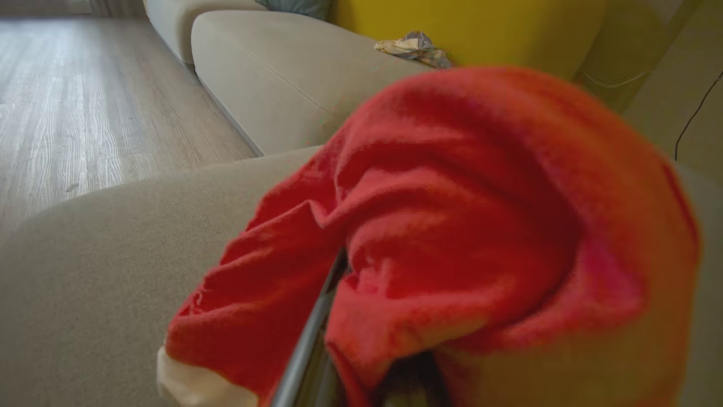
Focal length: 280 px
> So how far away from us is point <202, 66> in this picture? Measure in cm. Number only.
105.4
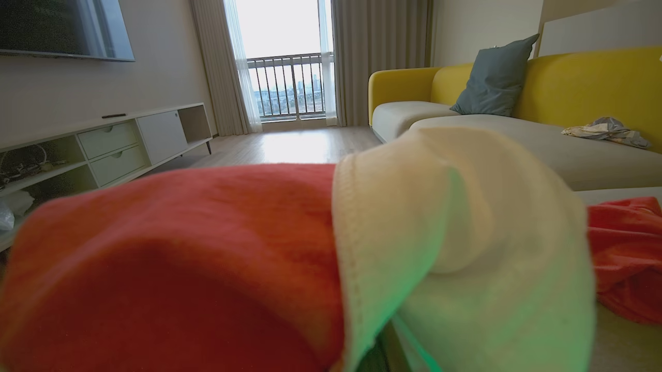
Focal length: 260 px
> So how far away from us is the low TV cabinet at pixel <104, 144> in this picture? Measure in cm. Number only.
131.9
